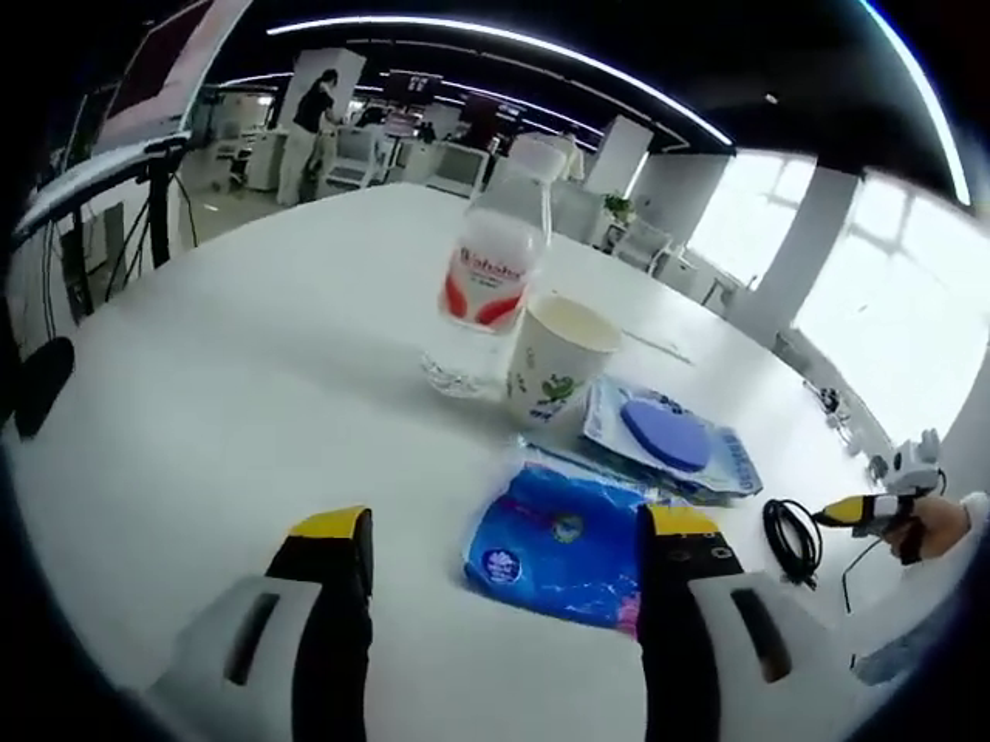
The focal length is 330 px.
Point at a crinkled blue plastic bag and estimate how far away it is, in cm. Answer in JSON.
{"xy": [551, 549], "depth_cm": 15.2}
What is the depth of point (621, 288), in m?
0.67
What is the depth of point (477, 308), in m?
0.19
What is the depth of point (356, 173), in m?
2.24
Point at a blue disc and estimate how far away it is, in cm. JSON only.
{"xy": [672, 436], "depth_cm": 27.0}
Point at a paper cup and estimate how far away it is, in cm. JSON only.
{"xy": [565, 347], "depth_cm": 18.7}
